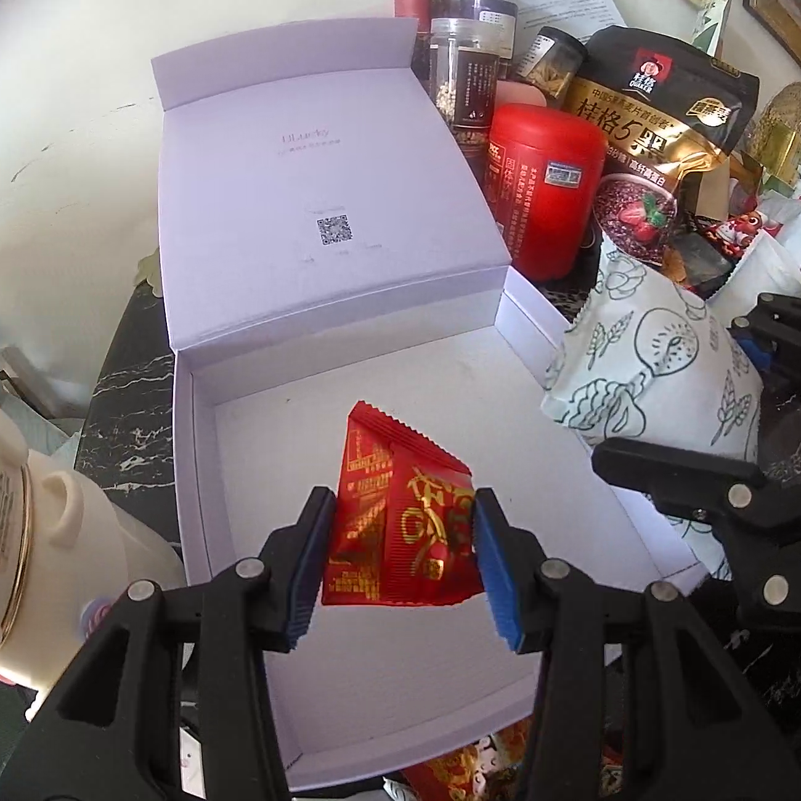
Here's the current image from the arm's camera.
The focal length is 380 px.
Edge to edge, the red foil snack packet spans 41 millimetres.
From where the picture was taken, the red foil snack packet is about 104 millimetres away.
